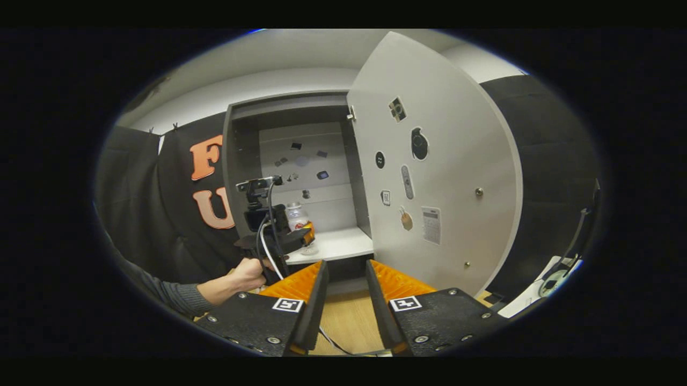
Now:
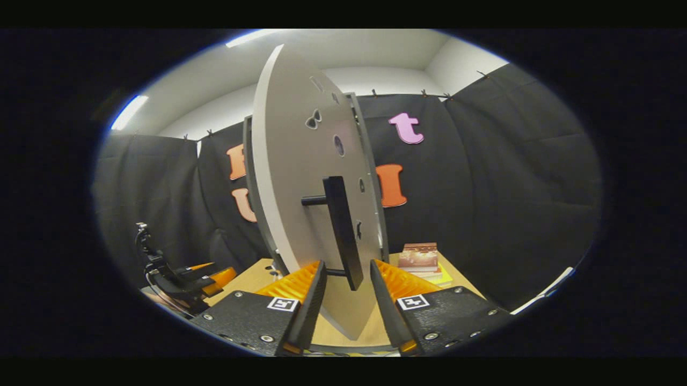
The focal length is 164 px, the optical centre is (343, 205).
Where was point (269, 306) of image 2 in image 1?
on the gripper
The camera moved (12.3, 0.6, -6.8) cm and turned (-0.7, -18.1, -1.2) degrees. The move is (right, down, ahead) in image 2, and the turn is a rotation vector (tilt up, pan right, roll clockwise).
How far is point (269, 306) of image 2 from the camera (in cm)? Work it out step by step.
Match in image 1: it moves with the camera, so can't triangulate
Depth ≈ 6.1 cm
